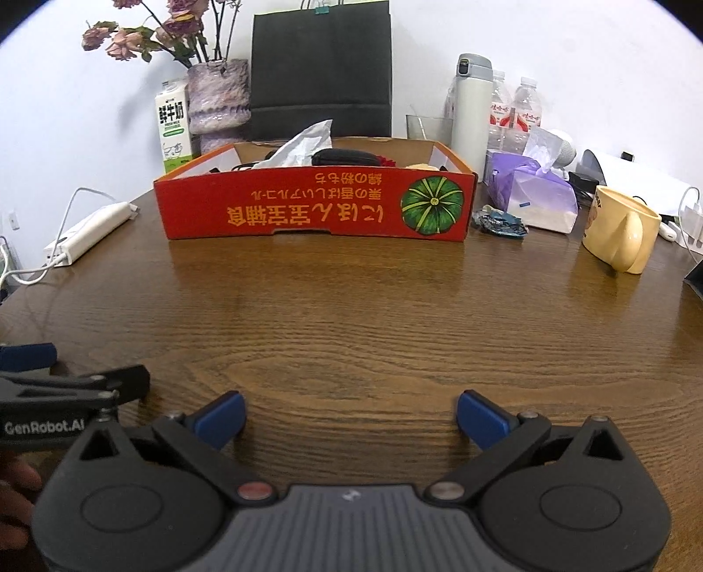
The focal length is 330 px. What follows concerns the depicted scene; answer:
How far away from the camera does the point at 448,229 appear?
29.7 centimetres

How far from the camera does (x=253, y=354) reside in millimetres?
186

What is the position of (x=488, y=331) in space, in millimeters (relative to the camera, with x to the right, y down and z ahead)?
(89, 10, 202)

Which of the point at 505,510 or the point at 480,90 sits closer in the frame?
the point at 505,510

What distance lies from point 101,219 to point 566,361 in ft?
1.792

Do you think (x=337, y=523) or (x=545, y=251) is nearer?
(x=337, y=523)

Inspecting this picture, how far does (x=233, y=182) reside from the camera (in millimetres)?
275

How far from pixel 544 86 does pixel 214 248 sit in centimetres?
68.9

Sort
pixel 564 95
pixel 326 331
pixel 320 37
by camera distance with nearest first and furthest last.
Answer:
pixel 326 331 < pixel 320 37 < pixel 564 95

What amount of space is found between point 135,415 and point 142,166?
0.832 meters

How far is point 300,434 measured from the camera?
0.476ft

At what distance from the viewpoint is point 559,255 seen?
0.299 m

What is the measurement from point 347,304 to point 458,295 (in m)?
0.084

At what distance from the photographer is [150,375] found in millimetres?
155

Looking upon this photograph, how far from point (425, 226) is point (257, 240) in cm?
16.4

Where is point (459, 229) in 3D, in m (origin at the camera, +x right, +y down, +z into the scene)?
(0.102, -0.084, 0.296)

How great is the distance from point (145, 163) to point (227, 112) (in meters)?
0.368

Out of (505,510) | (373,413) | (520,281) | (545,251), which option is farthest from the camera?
(545,251)

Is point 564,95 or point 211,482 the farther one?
point 564,95

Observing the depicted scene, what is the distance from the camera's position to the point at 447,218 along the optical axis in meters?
0.290

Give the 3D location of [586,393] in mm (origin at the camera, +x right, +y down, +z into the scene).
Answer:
(141, 46, 157)

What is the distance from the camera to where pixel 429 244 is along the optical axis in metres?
0.299

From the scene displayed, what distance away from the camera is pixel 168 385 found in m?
0.165
